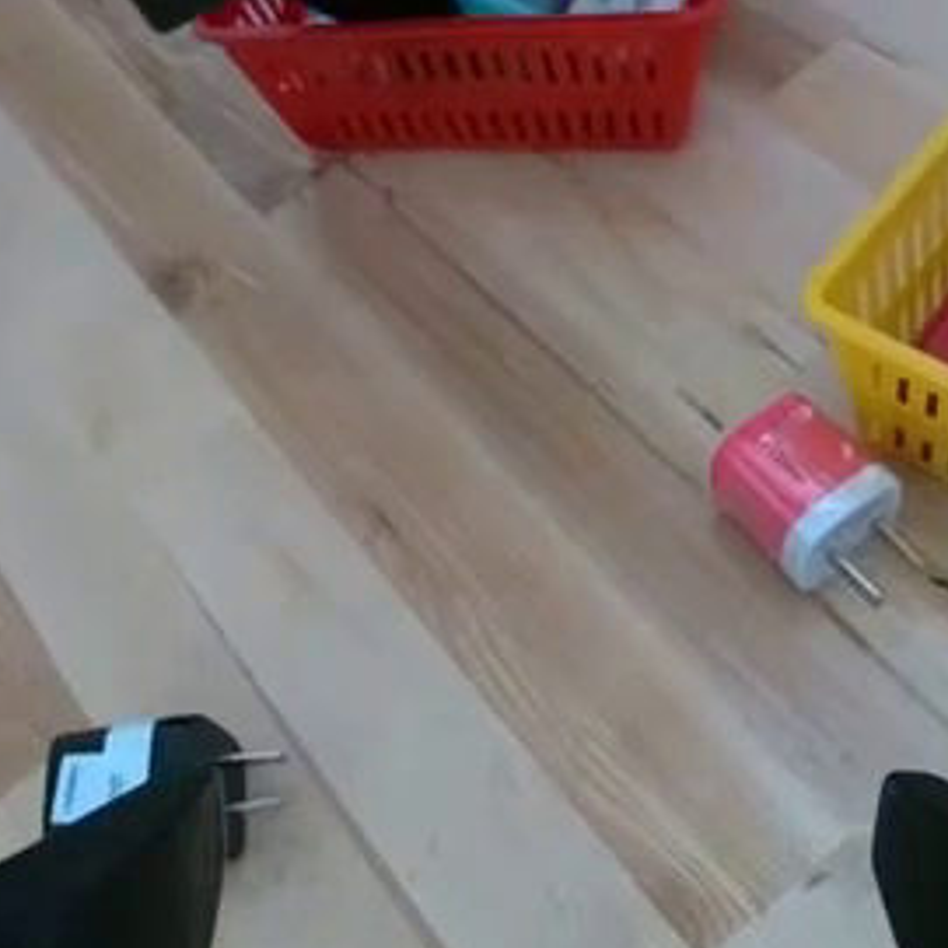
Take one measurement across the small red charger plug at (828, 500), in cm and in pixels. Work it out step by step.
True size ≈ 3.1 cm
Edge pixels: (771, 555), (872, 458)
Apparent size = √((872 − 771)² + (555 − 458)²) = 140 px
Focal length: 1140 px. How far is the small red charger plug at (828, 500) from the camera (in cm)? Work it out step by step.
Depth = focal length × true size / apparent size = 1140 × 3.1 / 140 = 25.2 cm
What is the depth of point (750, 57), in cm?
34.7
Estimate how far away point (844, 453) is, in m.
0.257
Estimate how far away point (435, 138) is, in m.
0.357
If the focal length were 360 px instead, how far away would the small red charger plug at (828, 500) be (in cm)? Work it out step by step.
Depth = focal length × true size / apparent size = 360 × 3.1 / 140 = 8.0 cm
